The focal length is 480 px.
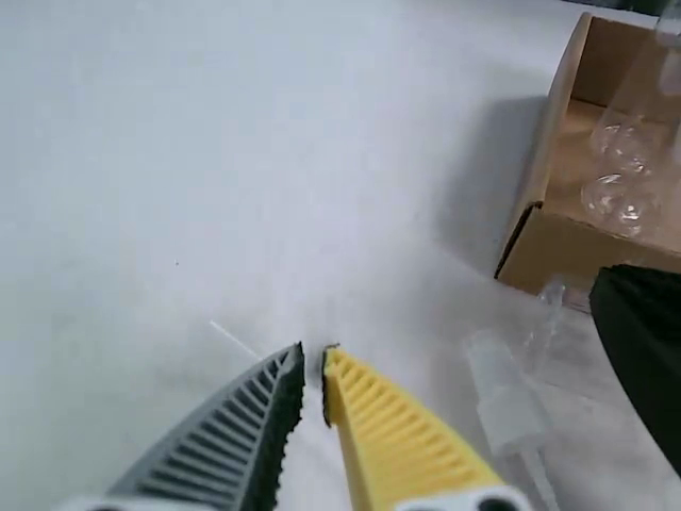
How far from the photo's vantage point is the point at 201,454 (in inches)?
3.34

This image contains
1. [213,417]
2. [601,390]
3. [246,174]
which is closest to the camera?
[213,417]

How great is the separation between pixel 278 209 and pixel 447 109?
0.430 feet

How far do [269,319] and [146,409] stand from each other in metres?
0.062

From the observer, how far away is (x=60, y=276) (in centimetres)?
22.9

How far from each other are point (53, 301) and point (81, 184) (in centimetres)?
7.3

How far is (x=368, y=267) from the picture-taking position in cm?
23.6

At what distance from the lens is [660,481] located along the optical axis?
0.605ft

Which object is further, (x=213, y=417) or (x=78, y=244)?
(x=78, y=244)

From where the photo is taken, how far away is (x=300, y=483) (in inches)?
7.09

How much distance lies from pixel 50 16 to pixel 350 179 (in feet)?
0.886

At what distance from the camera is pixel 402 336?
21.5 centimetres

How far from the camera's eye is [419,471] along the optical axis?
86 millimetres

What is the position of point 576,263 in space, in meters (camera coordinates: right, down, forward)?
(0.101, 0.002, 0.206)

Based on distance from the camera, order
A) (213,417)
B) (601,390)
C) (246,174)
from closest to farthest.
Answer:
(213,417)
(601,390)
(246,174)

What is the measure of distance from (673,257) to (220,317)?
18.7 cm

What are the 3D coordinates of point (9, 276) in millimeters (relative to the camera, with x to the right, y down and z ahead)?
(-157, 9, 227)

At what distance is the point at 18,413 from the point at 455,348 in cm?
18.2

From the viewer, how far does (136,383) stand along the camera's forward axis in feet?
0.660

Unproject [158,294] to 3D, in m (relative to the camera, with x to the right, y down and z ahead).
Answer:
(-0.086, 0.017, 0.226)

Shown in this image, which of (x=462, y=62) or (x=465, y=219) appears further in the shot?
(x=462, y=62)

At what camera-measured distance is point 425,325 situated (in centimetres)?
21.9
